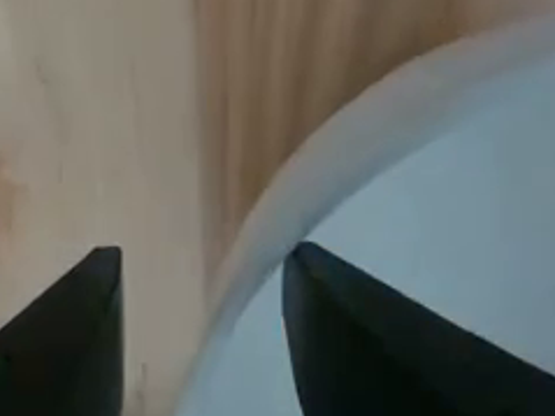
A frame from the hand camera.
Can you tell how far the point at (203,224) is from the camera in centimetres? 18.6 centimetres.
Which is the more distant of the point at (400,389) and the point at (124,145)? The point at (124,145).
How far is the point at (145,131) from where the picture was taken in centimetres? 17.2 centimetres.
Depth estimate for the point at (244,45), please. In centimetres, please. 16.5 centimetres.
